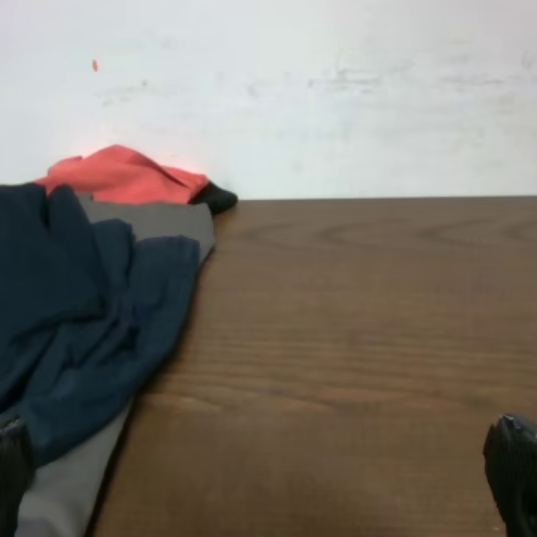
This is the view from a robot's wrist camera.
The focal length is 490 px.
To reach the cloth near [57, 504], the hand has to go left.
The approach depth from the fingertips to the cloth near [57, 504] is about 9 centimetres.
